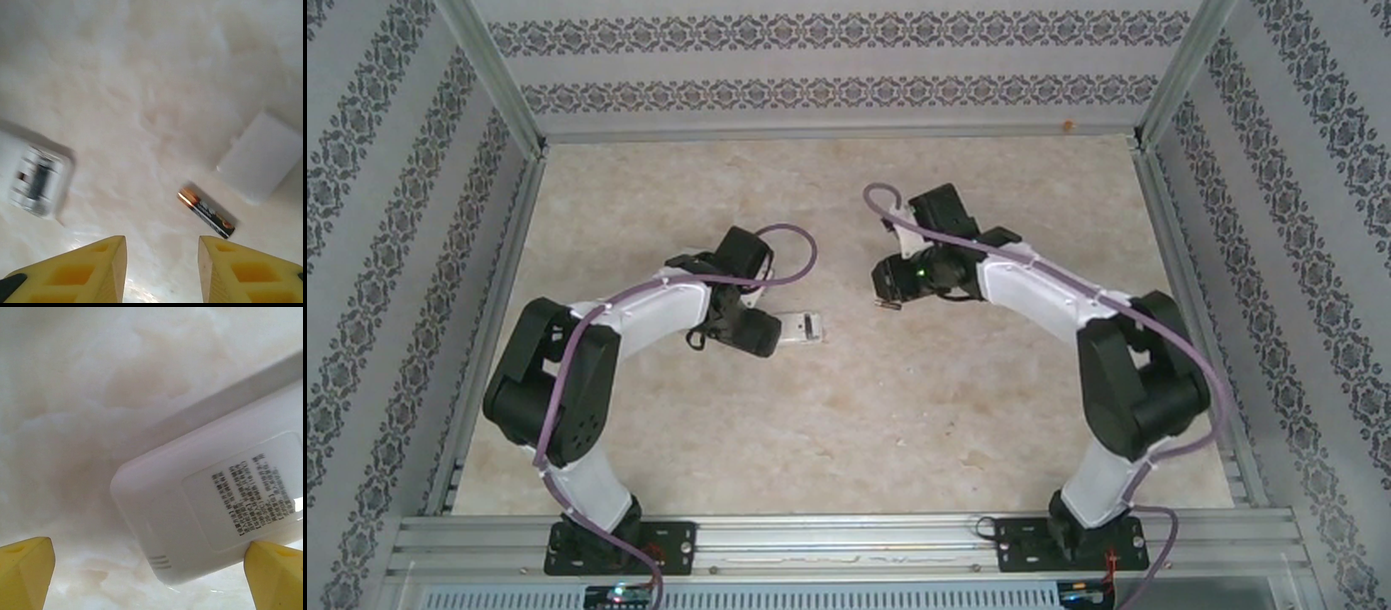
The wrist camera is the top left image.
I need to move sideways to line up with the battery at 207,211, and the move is 3.0 cm right.
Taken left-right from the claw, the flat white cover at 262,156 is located 6.7 cm right.
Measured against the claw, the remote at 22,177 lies left.
